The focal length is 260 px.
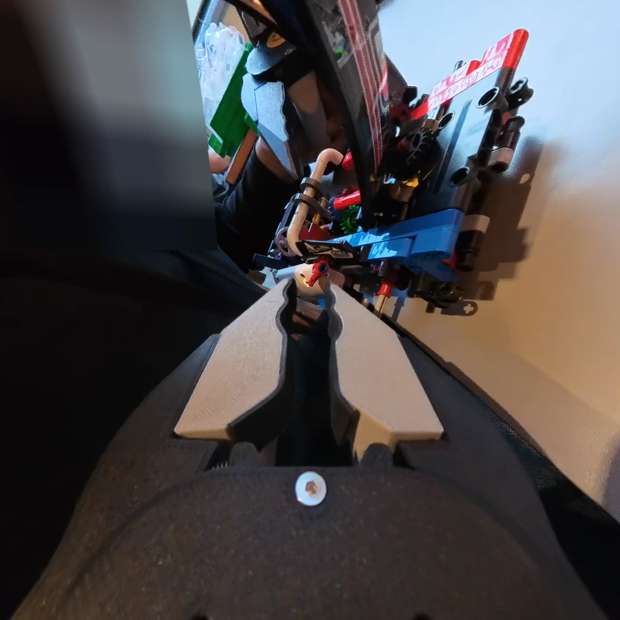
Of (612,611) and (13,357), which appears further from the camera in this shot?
(13,357)

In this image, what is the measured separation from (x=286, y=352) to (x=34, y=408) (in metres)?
0.17

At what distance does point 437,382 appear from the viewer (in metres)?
0.08

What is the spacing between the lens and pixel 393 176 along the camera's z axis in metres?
0.12

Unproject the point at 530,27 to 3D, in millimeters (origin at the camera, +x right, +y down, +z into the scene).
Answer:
(128, -164, 151)

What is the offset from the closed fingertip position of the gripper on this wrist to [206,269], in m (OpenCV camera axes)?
(-0.106, -0.028, 0.115)

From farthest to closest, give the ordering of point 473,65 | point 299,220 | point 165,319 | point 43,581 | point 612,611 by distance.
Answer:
point 165,319 → point 299,220 → point 473,65 → point 612,611 → point 43,581

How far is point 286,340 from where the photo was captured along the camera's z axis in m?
0.09

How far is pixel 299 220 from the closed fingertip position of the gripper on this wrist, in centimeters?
4.3

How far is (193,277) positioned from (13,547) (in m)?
0.19

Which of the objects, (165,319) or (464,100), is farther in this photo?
(165,319)

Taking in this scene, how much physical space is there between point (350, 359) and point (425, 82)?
10.56 inches

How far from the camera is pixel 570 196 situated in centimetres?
10.4

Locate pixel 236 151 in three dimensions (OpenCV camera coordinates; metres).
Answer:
(-0.266, -0.571, 0.937)

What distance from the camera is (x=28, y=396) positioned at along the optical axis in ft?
0.51

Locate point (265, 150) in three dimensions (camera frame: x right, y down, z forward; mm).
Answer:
(-53, -193, 314)

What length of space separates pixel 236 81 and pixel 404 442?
1080mm

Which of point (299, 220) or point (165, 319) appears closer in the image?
point (299, 220)

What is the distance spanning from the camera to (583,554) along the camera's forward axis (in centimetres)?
7.1

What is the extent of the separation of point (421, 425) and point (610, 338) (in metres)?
0.07

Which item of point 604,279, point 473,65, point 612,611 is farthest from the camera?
point 473,65

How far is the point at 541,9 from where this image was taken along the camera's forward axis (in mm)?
150

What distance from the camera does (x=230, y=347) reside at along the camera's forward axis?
0.294ft

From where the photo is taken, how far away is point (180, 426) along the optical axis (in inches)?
2.54

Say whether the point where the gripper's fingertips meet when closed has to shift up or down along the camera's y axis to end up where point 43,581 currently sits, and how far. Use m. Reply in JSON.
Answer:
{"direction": "down", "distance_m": 0.057}

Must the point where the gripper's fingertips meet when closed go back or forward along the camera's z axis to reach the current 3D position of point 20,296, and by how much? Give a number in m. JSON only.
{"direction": "forward", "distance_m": 0.026}

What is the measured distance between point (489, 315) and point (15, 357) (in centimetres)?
27.2
